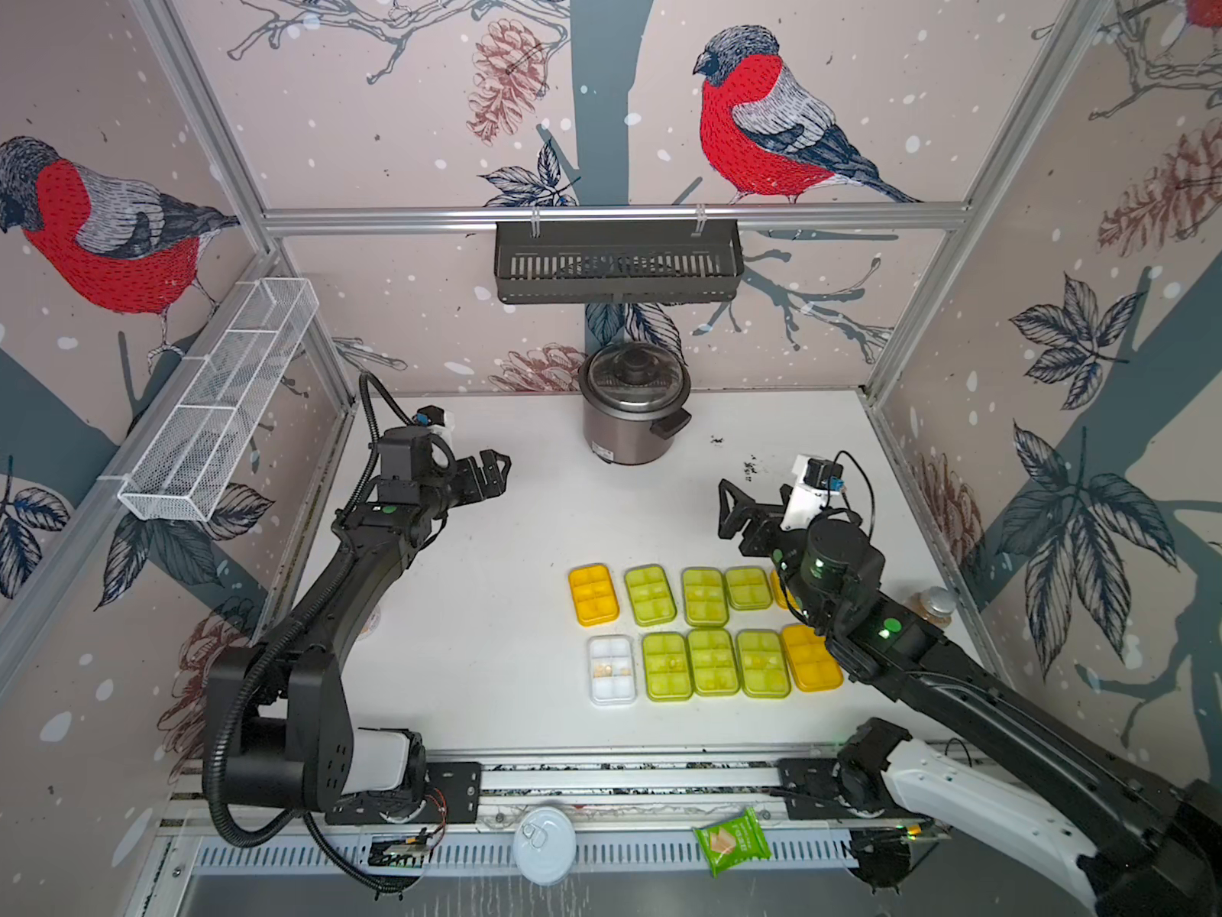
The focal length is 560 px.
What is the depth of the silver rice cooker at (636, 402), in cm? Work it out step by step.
Physical span ≈ 25.0 cm
Edge pixels: (634, 340), (638, 464)
Span in pixels = √((638 - 634)² + (464 - 340)²) = 124 px
Depth = focal length × physical span / span in pixels = 560 × 25.0 / 124 = 112.9 cm
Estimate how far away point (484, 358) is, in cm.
121.9
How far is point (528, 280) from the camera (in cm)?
94.6
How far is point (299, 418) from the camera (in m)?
1.123
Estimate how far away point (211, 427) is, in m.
0.764
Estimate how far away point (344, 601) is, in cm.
50.2
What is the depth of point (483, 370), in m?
1.244
